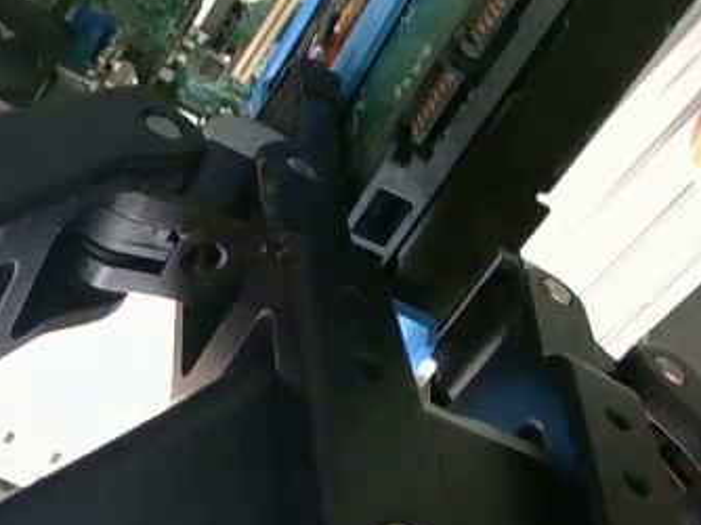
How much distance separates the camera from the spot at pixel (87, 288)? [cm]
10.6 centimetres
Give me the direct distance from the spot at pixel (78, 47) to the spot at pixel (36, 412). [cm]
33.4 centimetres
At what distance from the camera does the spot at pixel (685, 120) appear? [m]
0.501 metres
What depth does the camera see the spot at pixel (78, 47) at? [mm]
437 millimetres
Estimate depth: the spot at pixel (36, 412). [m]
0.655 metres
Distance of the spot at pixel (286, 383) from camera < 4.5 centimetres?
No
